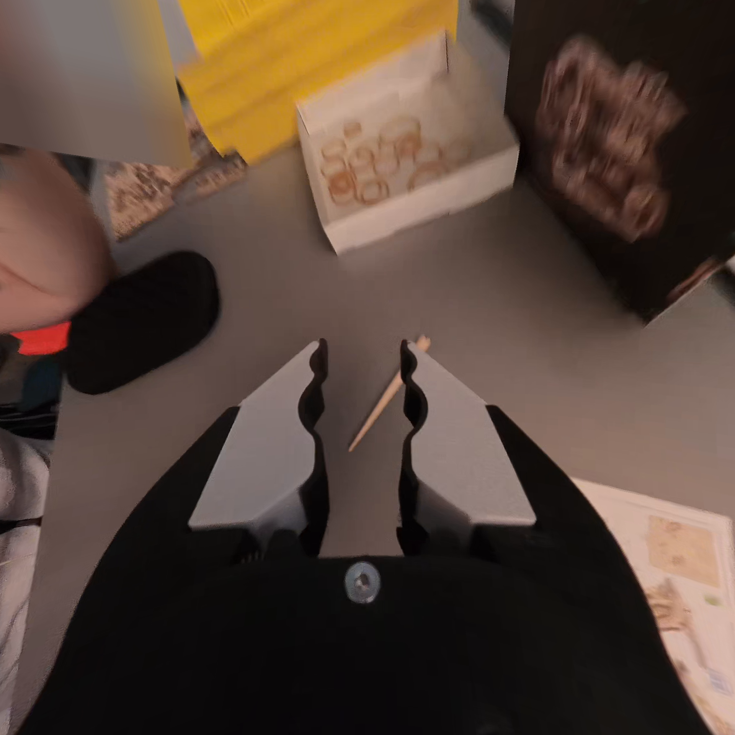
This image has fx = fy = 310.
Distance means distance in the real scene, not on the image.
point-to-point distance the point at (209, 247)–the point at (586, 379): 38.7 cm
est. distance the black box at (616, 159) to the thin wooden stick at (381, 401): 20.1 cm
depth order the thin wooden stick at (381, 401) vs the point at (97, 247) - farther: the point at (97, 247)
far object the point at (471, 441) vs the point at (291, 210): the point at (291, 210)
